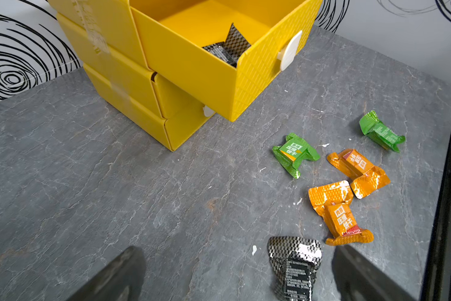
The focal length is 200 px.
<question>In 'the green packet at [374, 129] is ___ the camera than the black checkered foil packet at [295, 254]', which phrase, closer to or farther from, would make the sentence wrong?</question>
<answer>Closer to</answer>
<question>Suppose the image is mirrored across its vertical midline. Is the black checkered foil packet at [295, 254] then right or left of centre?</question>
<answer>Left</answer>
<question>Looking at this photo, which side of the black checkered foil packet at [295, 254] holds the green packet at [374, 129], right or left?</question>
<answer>Right</answer>
